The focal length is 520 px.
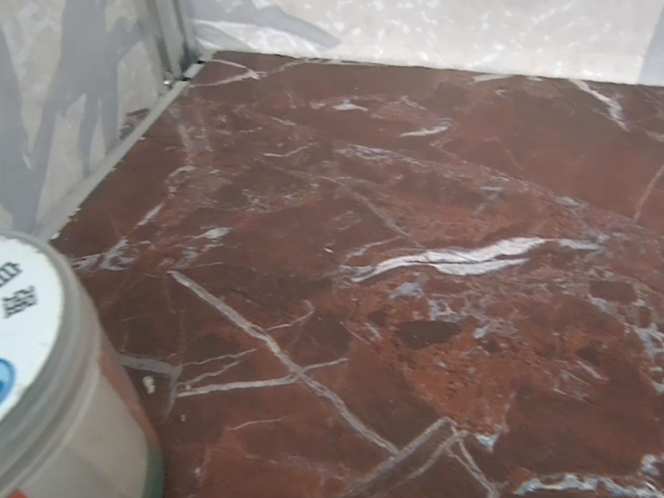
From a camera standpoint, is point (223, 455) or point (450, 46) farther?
point (450, 46)

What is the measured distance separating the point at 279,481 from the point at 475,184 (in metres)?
0.191

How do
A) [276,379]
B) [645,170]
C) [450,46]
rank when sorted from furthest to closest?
[450,46] → [645,170] → [276,379]

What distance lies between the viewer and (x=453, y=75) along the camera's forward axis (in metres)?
0.389

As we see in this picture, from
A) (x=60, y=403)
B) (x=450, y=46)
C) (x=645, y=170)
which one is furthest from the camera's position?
(x=450, y=46)

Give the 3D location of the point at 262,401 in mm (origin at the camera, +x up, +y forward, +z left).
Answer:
(-58, 208, 29)

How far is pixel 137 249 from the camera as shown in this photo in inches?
10.78

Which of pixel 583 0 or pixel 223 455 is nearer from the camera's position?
pixel 223 455

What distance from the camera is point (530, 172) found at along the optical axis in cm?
30.6

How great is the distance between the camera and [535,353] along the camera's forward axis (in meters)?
0.219

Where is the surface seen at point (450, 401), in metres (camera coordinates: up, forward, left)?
(-0.057, 0.205, -0.047)

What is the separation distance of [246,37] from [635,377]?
39.3 centimetres

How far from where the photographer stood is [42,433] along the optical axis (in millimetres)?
118

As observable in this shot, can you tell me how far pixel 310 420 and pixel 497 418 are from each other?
0.237ft

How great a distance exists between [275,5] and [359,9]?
7.2 cm

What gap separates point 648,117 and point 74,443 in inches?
14.26

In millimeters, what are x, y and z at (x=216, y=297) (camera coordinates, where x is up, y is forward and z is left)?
(-22, 249, 56)

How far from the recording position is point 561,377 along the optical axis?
21.1 cm

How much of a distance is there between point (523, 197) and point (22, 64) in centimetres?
32.5

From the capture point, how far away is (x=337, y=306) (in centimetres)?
24.2

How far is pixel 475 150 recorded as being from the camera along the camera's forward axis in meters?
0.324

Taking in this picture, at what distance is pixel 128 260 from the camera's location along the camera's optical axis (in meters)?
0.268

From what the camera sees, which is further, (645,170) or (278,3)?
(278,3)
